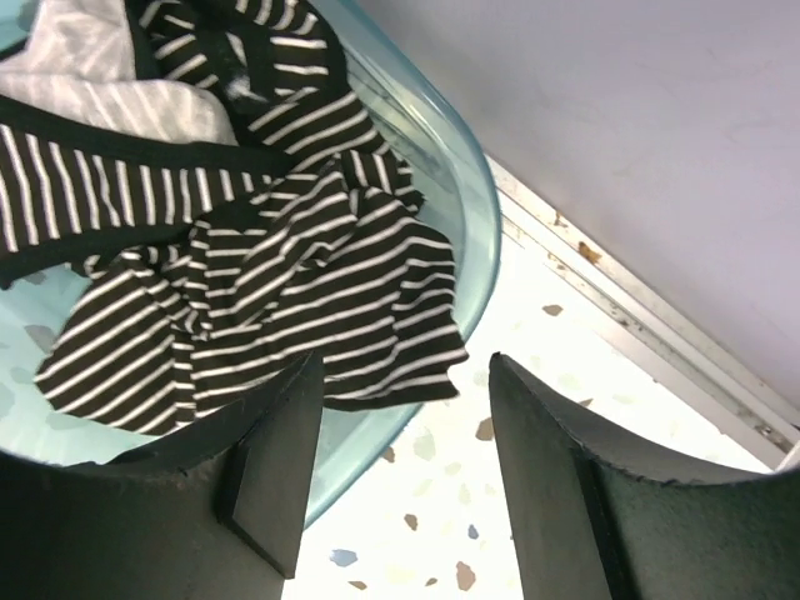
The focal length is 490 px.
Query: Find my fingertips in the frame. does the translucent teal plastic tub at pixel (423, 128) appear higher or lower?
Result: higher
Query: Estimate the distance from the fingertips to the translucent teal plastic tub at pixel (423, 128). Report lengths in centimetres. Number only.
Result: 10.5
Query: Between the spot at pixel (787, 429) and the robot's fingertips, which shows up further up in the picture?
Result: the robot's fingertips
